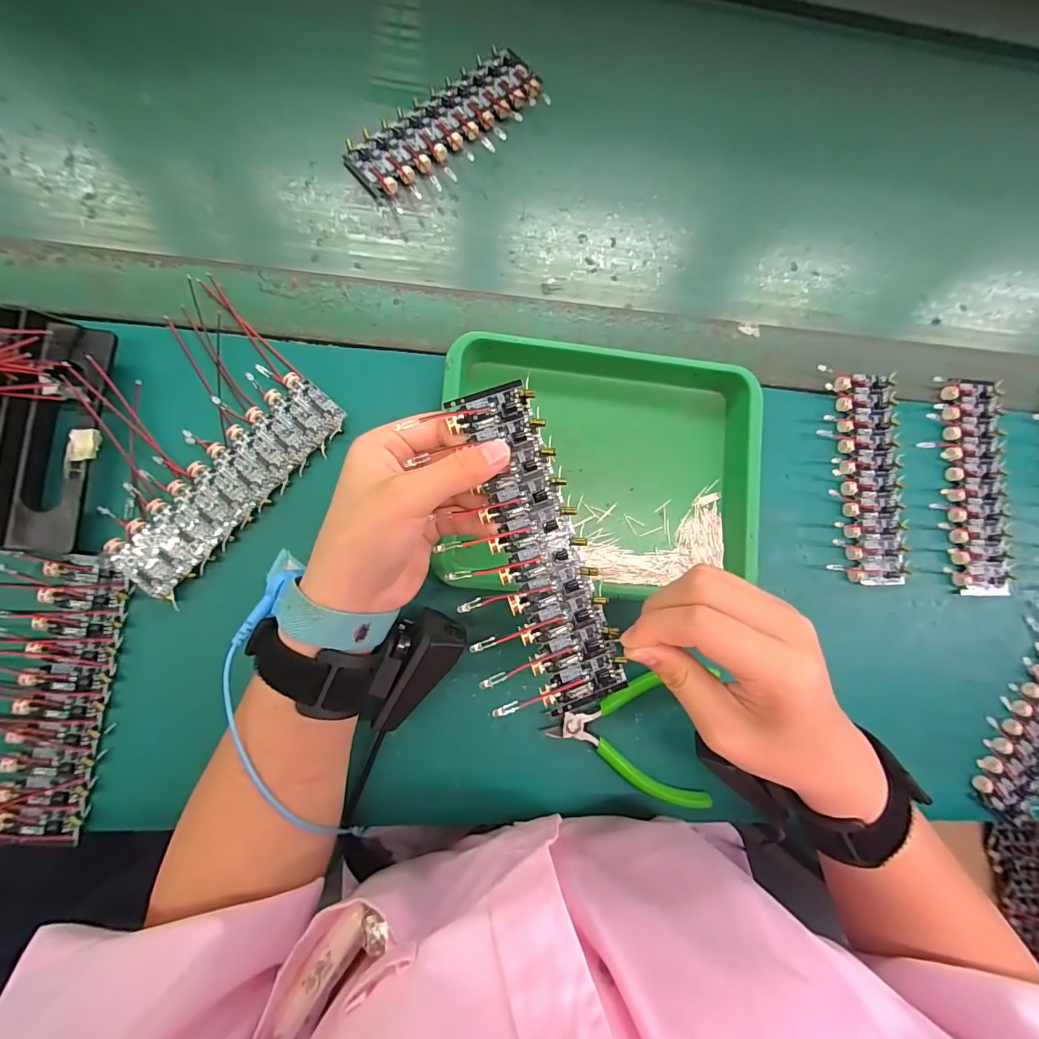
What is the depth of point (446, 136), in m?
0.345
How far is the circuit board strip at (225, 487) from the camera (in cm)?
29.0
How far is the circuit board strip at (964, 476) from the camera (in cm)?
35.2
